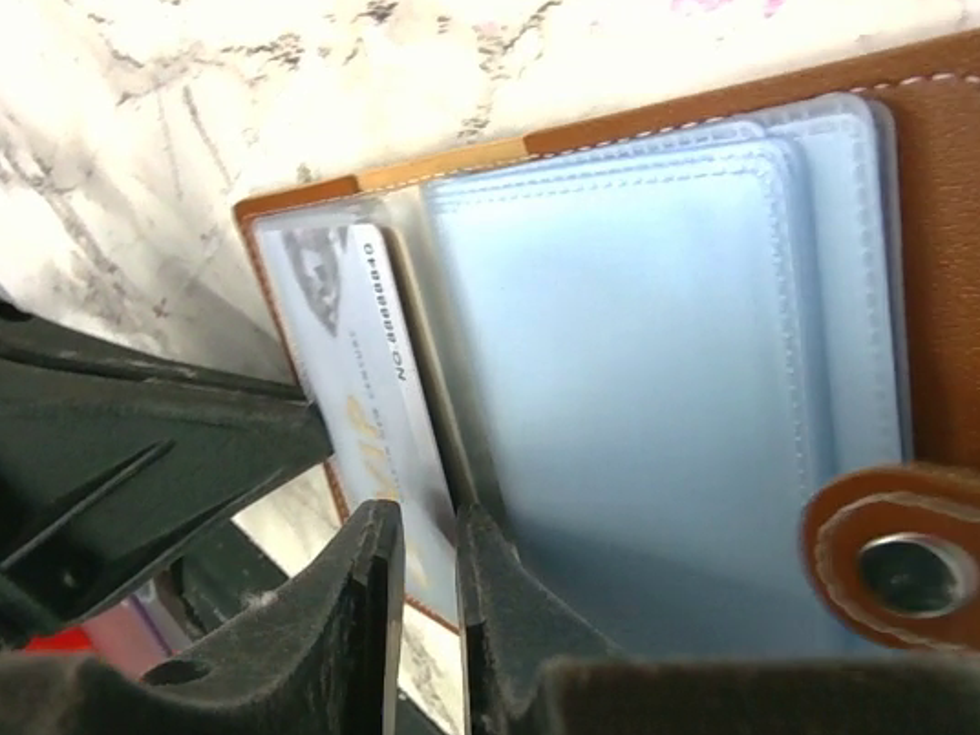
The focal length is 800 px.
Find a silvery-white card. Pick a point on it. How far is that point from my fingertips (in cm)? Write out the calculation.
Where the fingertips would meet: at (426, 520), depth ≈ 14.9 cm
Silvery-white card: at (322, 251), depth ≈ 15.2 cm
Ahead = object depth - fingertip depth = 15.2 - 14.9 = 0.3 cm
Right of the fingertips ≈ -2.0 cm
Down from the fingertips ≈ -5.1 cm
Total distance = √(ahead² + right² + down²) = √(0.3² + (-2.0)² + (-5.1)²) = 5.5 cm
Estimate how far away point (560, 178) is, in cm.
10.5
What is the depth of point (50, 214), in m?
0.31
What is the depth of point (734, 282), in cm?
9.2
